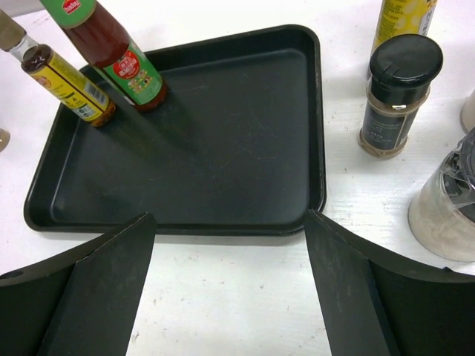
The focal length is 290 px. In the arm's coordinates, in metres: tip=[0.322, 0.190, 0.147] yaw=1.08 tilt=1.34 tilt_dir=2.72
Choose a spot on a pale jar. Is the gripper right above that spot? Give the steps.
Pale jar: at (444, 215)
Spot straight below the gripper: (277, 261)
Error right in the image ≈ 0.115 m
Error up in the image ≈ 0.007 m
Image right, in the arm's axes = (cos(yaw), sin(yaw)) = (cos(1.08), sin(1.08)) = (0.471, 0.882)
Image up, in the arm's axes = (-sin(yaw), cos(yaw)) = (-0.882, 0.471)
Move = error right × image right + error up × image up = 0.115 × (0.471, 0.882) + 0.007 × (-0.882, 0.471) = (0.048, 0.105) m
Goal = tip + move = (0.322, 0.190) + (0.048, 0.105) = (0.370, 0.295) m
Length of the move = √(0.048² + 0.105²) = 0.115 m
Lined up (within 0.02 m)? 0.115 ≥ 0.02, so no
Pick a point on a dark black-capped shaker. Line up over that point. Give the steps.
Dark black-capped shaker: at (398, 96)
Spot straight below the gripper: (277, 261)
Error right in the image ≈ 0.103 m
Error up in the image ≈ 0.082 m
Image right, in the arm's axes = (cos(yaw), sin(yaw)) = (cos(1.08), sin(1.08)) = (0.471, 0.882)
Image up, in the arm's axes = (-sin(yaw), cos(yaw)) = (-0.882, 0.471)
Move = error right × image right + error up × image up = 0.103 × (0.471, 0.882) + 0.082 × (-0.882, 0.471) = (-0.024, 0.129) m
Goal = tip + move = (0.322, 0.190) + (-0.024, 0.129) = (0.298, 0.319) m
Length of the move = √((-0.024)² + 0.129²) = 0.131 m
Lined up to begin with (within 0.02 m)? 0.131 ≥ 0.02, so no
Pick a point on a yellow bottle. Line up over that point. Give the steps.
Yellow bottle: at (404, 19)
Spot straight below the gripper: (277, 261)
Error right in the image ≈ 0.126 m
Error up in the image ≈ 0.156 m
Image right, in the arm's axes = (cos(yaw), sin(yaw)) = (cos(1.08), sin(1.08)) = (0.471, 0.882)
Image up, in the arm's axes = (-sin(yaw), cos(yaw)) = (-0.882, 0.471)
Move = error right × image right + error up × image up = 0.126 × (0.471, 0.882) + 0.156 × (-0.882, 0.471) = (-0.078, 0.185) m
Goal = tip + move = (0.322, 0.190) + (-0.078, 0.185) = (0.244, 0.375) m
Length of the move = √((-0.078)² + 0.185²) = 0.201 m
Lined up to begin with (within 0.02 m)? 0.201 ≥ 0.02, so no
